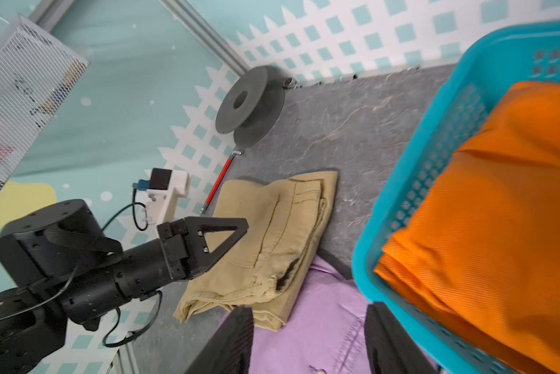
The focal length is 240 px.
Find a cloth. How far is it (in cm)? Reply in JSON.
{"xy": [523, 255], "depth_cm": 16.5}
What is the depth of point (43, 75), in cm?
37.3
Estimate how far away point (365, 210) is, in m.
0.365
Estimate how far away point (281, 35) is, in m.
0.540
